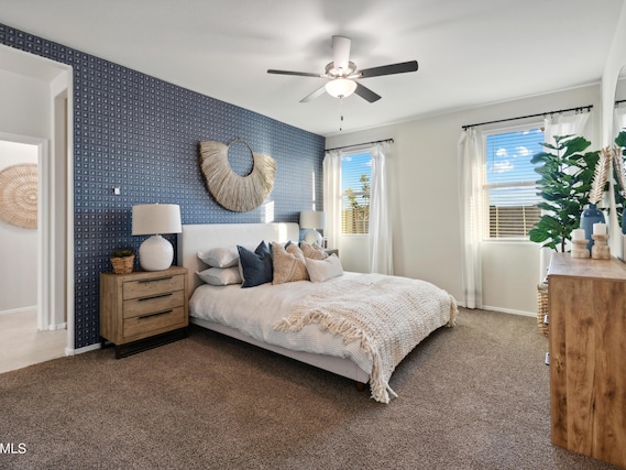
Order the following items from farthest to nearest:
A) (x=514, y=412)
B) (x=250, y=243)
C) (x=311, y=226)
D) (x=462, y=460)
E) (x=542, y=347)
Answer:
(x=311, y=226), (x=250, y=243), (x=542, y=347), (x=514, y=412), (x=462, y=460)

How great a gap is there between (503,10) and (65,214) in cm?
447

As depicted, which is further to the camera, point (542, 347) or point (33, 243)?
point (33, 243)

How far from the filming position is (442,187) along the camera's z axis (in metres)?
4.63

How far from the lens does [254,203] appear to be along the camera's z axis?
445 cm

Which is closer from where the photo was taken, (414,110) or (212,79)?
(212,79)

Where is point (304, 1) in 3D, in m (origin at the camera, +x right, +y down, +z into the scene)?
(-0.06, -1.60, 2.24)

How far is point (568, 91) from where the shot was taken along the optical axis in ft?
12.7

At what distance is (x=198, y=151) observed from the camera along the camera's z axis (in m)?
3.81

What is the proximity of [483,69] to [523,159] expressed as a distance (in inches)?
55.3

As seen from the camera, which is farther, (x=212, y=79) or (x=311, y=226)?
(x=311, y=226)

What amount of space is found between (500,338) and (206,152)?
3723 millimetres

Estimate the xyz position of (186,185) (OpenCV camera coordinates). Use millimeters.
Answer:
(-1459, -570, 3697)

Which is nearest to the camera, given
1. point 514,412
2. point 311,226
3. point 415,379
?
point 514,412

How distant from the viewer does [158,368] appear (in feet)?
8.39

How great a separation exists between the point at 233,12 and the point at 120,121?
1576 mm

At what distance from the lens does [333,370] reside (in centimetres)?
228

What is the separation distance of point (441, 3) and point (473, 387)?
2676 mm

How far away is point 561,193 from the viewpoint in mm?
3183

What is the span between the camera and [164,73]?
328cm

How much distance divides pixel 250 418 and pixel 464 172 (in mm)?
3917

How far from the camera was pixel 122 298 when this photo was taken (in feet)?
8.95

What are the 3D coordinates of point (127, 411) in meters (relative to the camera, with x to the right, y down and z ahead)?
(-1.14, 1.08, 1.95)
